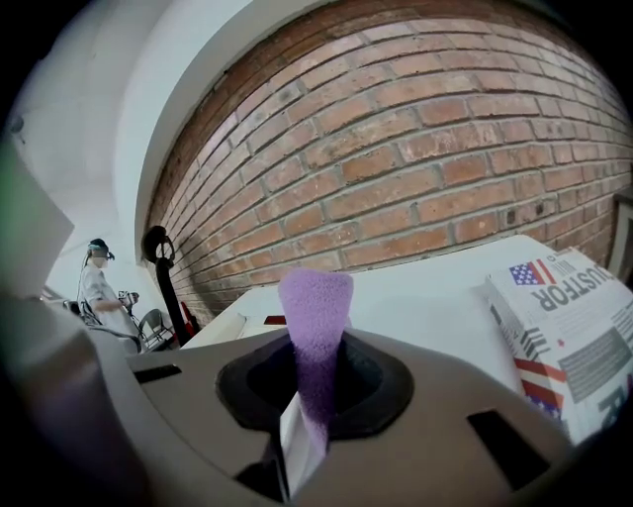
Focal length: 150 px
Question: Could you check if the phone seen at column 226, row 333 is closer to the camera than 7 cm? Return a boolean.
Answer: false

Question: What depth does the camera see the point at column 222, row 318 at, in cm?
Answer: 36.9

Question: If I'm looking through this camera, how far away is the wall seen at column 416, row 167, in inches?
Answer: 9.0

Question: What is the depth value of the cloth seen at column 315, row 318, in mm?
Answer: 73

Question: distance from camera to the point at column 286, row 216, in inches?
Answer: 14.3

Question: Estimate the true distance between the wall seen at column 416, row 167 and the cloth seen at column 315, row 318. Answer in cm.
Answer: 31.0

